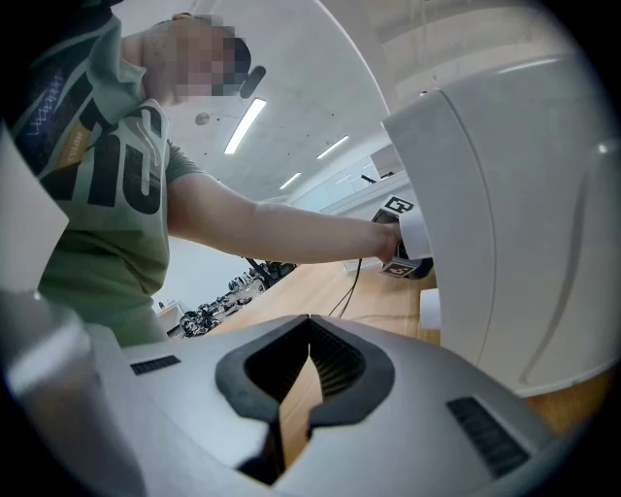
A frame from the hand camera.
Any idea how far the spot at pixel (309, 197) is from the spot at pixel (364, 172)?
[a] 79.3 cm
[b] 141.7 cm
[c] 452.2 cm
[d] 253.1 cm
d

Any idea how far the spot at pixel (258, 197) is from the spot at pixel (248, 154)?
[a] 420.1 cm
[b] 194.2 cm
b

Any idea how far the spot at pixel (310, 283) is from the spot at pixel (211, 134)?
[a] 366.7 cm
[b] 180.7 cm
a

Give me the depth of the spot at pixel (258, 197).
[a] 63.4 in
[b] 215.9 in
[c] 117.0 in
b

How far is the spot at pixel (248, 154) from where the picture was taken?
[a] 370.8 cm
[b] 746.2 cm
a

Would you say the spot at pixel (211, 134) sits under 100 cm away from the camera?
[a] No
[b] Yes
a

